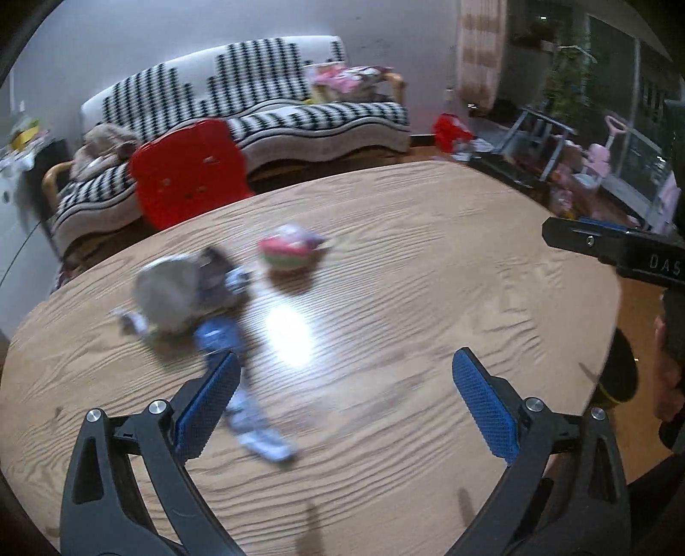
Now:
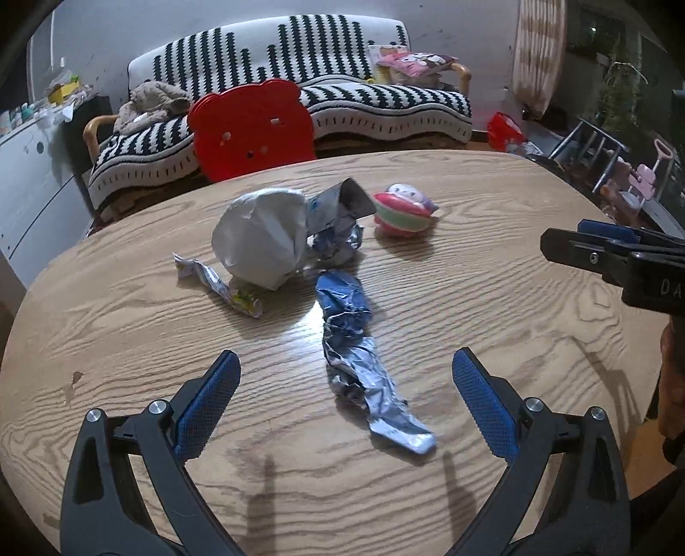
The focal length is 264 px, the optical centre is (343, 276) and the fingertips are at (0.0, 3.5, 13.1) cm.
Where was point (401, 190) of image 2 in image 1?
[284, 231]
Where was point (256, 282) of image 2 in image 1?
[166, 328]
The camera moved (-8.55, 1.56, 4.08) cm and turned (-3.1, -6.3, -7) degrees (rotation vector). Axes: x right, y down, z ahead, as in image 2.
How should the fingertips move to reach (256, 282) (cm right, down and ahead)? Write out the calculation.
Same point in image 1: (166, 328)
Lens distortion: too large to triangulate
Estimated depth ≈ 18.5 cm
Right of the camera ≈ -6.3 cm
Down from the camera ≈ 0.4 cm
From the fingertips = (right, down, depth) - fingertips = (-6.3, 0.4, 18.5) - (0.0, 3.5, 13.1) = (-6.3, -3.1, 5.4) cm
If I closed now, would that point be between the fingertips? no
